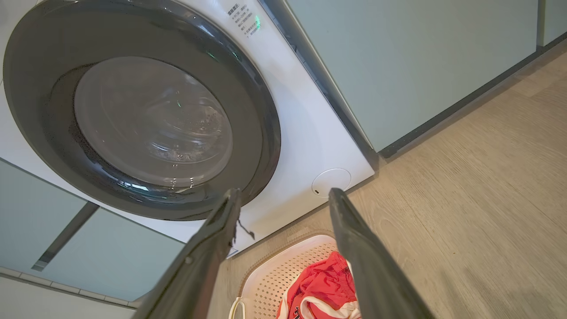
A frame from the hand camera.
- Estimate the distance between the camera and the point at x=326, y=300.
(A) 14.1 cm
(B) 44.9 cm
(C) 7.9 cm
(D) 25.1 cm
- (B)
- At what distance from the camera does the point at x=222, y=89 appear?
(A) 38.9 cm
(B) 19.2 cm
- (A)
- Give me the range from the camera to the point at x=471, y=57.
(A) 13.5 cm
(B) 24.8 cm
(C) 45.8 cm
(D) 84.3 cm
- (C)
